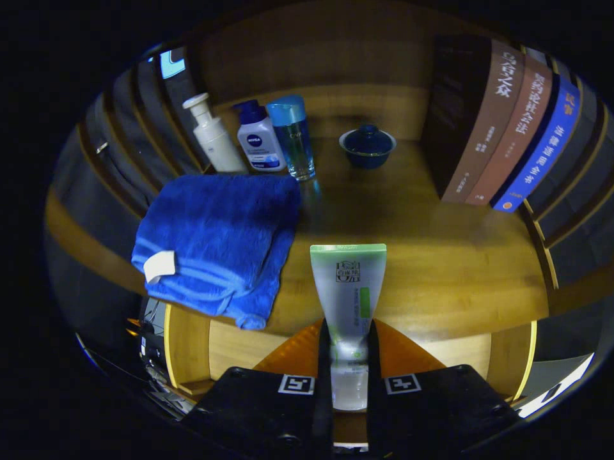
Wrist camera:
- Tell which is farther away: the dark blue lidded bowl near (367, 147) or the wooden countertop near (448, 268).
- The dark blue lidded bowl
- What's the 3D distance the wooden countertop near (448, 268) to the dark blue lidded bowl near (367, 147)?
- 191mm
- depth of the white pump bottle near (212, 134)
- 227mm
- Can you tell how far the folded blue towel near (218, 236) is from the camera?
- 183mm
- Guess how far pixel (267, 184) is from the lens.
- 210mm
